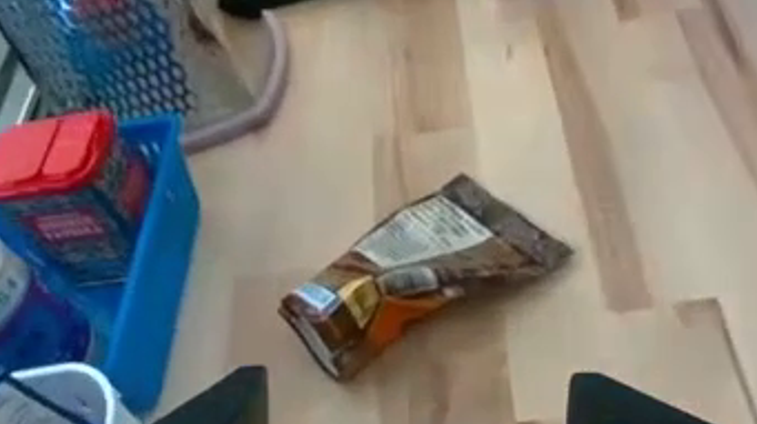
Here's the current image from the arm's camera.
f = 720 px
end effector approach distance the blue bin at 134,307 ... 0.188 m
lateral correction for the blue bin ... Left by 0.105 m
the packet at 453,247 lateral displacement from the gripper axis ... Right by 0.034 m
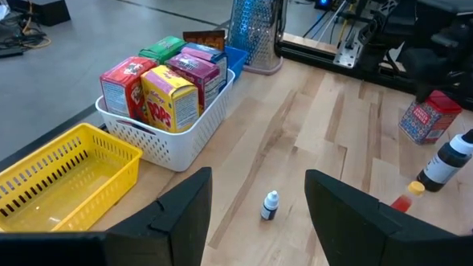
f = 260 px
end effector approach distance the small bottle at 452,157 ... 0.231 m
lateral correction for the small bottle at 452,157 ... Right by 0.291 m
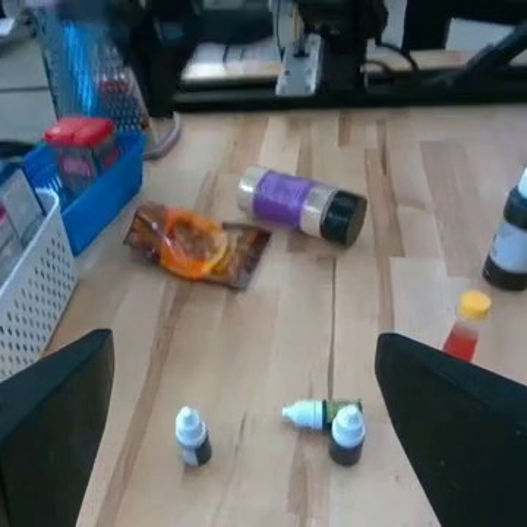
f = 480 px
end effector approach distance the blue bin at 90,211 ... 0.351 m
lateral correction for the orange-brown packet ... Left by 0.005 m
